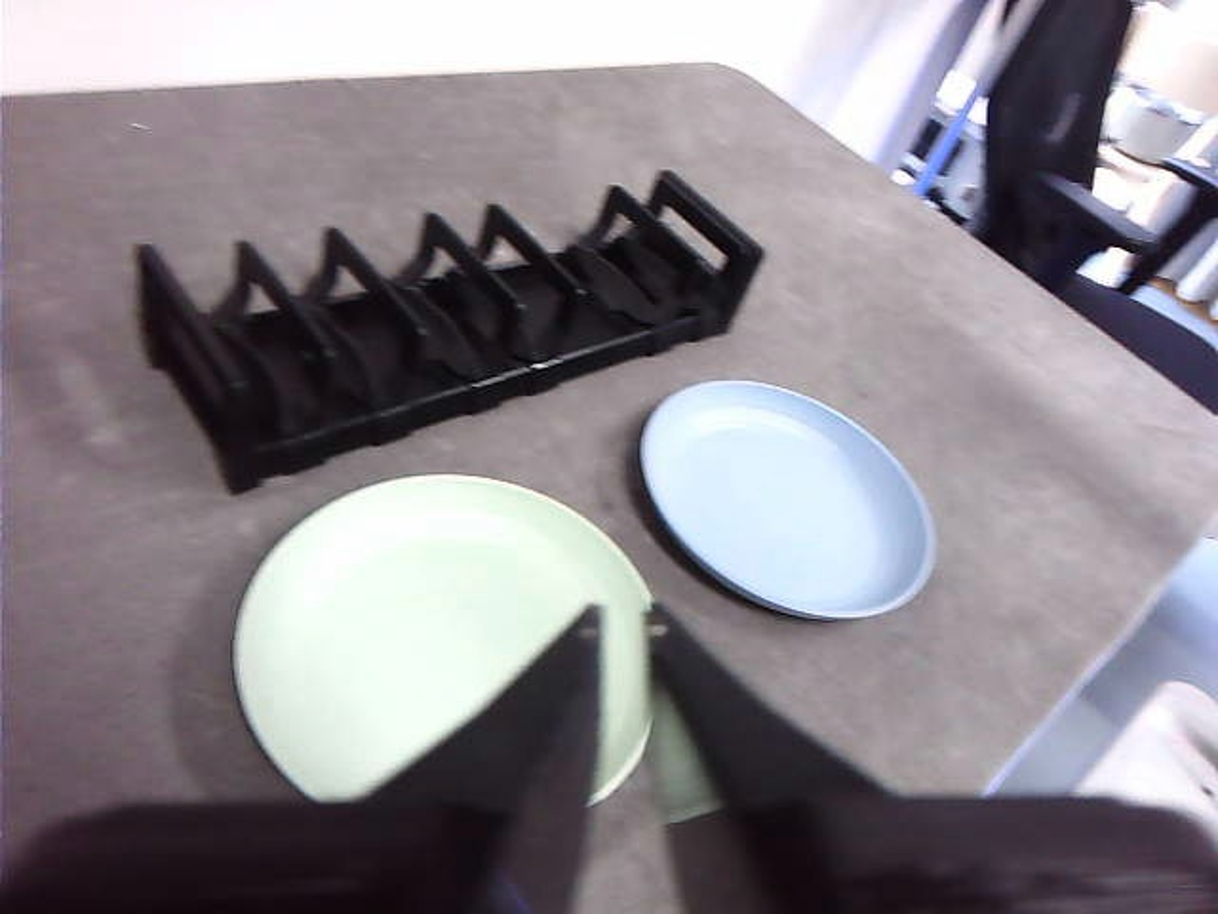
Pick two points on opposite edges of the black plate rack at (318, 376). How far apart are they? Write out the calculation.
Actual size ≈ 40.2 cm
Edge pixels: (168, 372), (745, 290)
Size in pixels = √((745 − 168)² + (372 − 290)²) = 583 px
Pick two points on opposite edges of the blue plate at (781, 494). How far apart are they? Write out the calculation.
Actual size ≈ 20.2 cm
Edge pixels: (649, 418), (923, 583)
Size in pixels = √((923 − 649)² + (583 − 418)²) = 320 px
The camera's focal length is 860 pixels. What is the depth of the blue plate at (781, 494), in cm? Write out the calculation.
Distance = focal length × actual size ÷ size in pixels = 860 × 20.2 ÷ 320 = 54.3 cm
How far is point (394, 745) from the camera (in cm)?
39.4
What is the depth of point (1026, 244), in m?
1.553
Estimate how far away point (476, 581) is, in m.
0.465
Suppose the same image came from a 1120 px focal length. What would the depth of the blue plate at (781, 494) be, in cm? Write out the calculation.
Distance = focal length × actual size ÷ size in pixels = 1120 × 20.2 ÷ 320 = 70.7 cm
